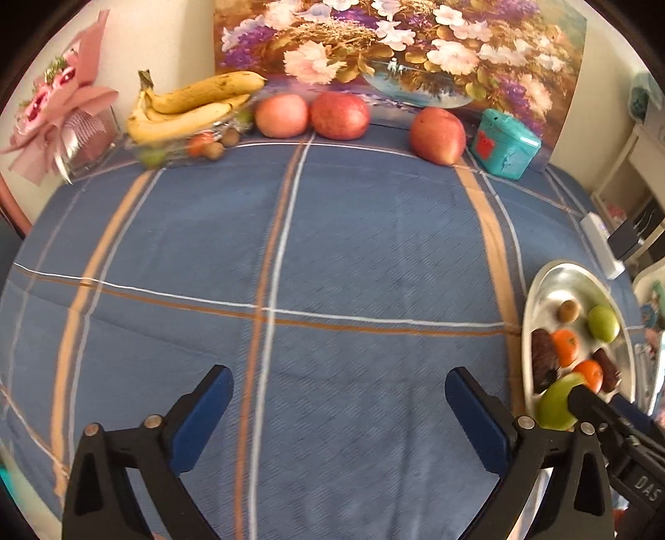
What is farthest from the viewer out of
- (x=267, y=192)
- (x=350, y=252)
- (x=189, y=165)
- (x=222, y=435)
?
(x=189, y=165)

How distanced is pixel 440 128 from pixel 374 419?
1.019 feet

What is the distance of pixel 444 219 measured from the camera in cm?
23.2

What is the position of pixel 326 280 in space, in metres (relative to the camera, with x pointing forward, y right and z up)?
(0.200, -0.008, 0.009)

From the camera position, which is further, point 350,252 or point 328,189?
point 328,189

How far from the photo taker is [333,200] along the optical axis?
23.7cm

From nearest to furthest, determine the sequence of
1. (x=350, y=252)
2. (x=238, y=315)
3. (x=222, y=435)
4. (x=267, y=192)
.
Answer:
(x=222, y=435) < (x=238, y=315) < (x=350, y=252) < (x=267, y=192)

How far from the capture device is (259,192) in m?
0.24

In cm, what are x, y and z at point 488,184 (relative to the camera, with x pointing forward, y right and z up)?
(27.4, 20.2, 14.2)

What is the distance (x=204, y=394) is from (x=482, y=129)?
1.406ft

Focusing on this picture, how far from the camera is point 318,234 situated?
219 millimetres

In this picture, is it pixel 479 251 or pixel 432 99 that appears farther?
pixel 432 99

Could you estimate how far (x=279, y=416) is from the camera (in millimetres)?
151

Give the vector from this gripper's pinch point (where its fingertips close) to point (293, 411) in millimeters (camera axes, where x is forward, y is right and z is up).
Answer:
(23, -28, -44)

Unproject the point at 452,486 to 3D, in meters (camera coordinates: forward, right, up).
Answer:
(0.129, 0.083, -0.139)

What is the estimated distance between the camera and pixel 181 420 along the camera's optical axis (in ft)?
0.21

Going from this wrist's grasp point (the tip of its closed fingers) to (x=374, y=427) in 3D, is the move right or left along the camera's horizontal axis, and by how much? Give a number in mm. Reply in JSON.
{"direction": "right", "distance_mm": 25}

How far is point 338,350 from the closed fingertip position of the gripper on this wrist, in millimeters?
45

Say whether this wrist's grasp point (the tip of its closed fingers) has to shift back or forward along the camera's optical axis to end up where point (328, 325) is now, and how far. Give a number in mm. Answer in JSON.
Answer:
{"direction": "forward", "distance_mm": 53}

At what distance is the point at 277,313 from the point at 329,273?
0.170ft

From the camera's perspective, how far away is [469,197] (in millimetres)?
251

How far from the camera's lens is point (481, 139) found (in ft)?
0.93

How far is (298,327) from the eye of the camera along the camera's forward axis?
7.13 inches

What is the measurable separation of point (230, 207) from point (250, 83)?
16.9 cm

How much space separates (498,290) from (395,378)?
0.429ft

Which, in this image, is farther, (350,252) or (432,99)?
(432,99)

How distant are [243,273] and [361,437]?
15.3 cm
